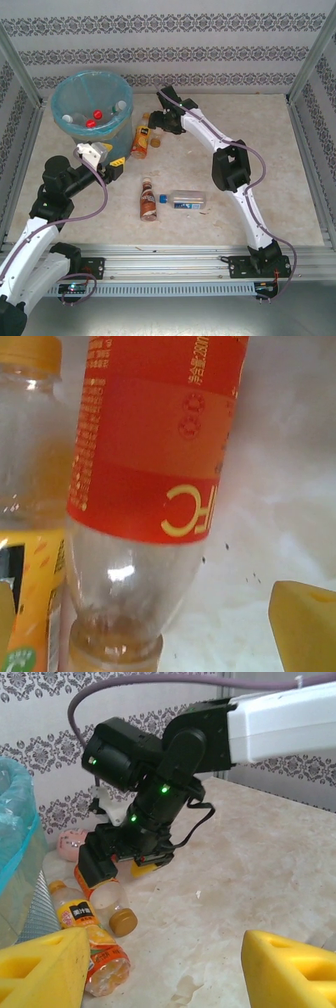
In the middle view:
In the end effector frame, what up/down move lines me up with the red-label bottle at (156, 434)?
Up 3.8 cm

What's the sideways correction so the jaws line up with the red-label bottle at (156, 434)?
Right 0.5 cm

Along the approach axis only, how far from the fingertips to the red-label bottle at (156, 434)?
Approx. 2.9 cm

